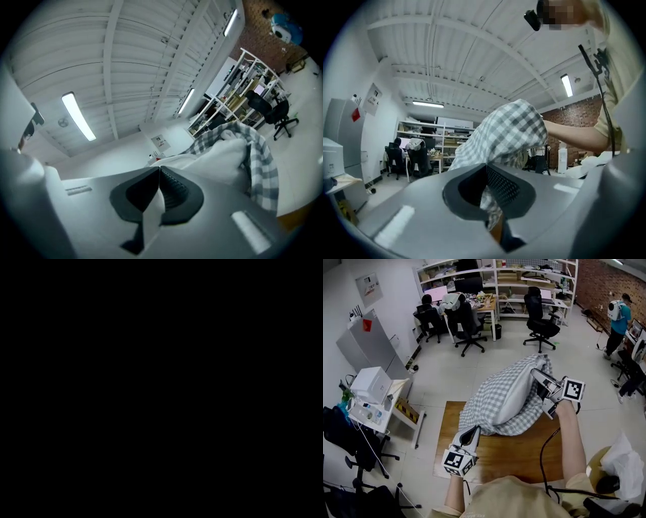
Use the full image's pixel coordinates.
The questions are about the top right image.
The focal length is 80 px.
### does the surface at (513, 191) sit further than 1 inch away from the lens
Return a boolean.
true

